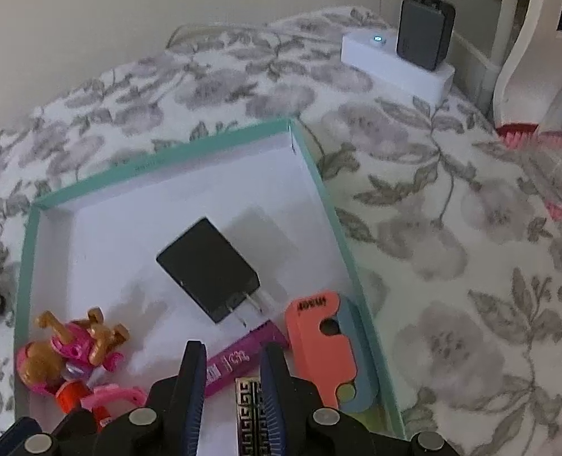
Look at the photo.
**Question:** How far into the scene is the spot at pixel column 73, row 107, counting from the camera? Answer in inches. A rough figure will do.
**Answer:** 14in

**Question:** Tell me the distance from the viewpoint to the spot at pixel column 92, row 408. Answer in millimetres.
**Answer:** 155mm

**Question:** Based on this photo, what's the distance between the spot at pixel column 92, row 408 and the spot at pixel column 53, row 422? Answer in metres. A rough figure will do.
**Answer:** 0.06m

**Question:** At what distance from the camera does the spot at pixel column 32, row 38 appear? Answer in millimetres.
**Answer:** 328mm

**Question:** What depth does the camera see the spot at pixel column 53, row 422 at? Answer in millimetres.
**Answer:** 173mm

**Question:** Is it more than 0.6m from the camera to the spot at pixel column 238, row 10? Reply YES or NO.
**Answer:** NO

